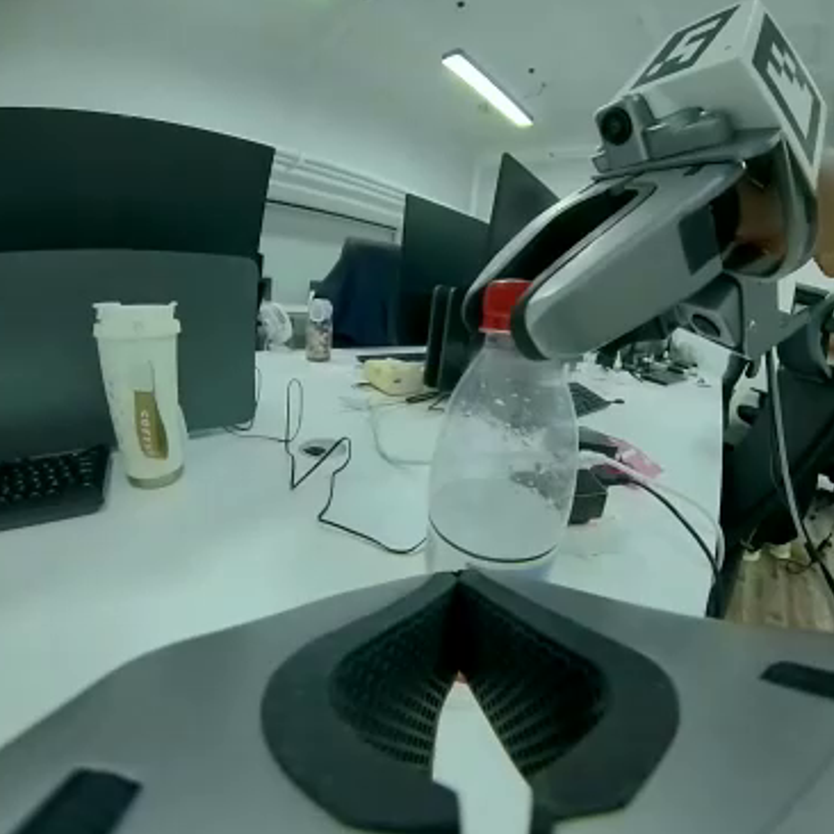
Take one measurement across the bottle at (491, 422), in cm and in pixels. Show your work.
Real span: about 5.2 cm
Edge pixels: (443, 421), (577, 426)
Span in pixels = sqrt((577 - 443)^2 + (426 - 421)^2) = 134 px
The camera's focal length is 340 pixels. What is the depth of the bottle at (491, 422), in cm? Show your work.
Distance = focal length * real span / span in pixels = 340 * 5.2 / 134 = 13.2 cm
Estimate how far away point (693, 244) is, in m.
0.095
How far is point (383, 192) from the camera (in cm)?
308.5
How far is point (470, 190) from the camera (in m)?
4.052
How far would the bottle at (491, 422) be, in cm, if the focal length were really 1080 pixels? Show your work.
Distance = focal length * real span / span in pixels = 1080 * 5.2 / 134 = 41.9 cm
